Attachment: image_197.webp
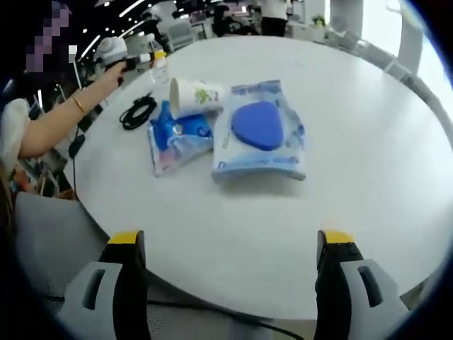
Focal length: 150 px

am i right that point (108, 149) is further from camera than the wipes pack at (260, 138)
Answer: Yes
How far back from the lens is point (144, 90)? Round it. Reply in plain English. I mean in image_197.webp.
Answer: It's 41 cm away.
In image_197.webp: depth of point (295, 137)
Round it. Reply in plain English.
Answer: 19 cm.
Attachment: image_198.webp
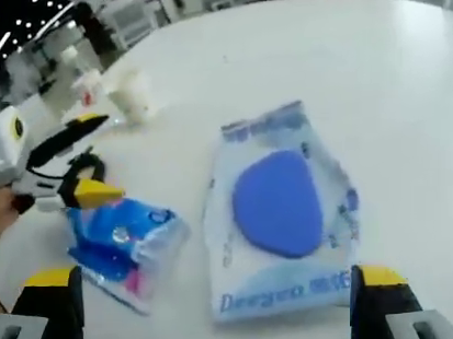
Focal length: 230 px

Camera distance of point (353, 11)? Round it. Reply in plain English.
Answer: Depth: 50 cm.
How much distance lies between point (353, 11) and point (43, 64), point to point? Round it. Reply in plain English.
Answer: 553 cm or so.
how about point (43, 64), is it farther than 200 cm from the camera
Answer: Yes
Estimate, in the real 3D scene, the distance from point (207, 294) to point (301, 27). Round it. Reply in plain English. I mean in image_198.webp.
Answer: roughly 58 cm
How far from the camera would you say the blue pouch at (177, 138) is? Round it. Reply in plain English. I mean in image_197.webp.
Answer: Approximately 18 cm.
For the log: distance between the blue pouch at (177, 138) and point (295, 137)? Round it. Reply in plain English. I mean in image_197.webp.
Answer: roughly 16 cm
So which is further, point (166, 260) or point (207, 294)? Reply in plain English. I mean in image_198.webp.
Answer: Point (166, 260), it's more distant.
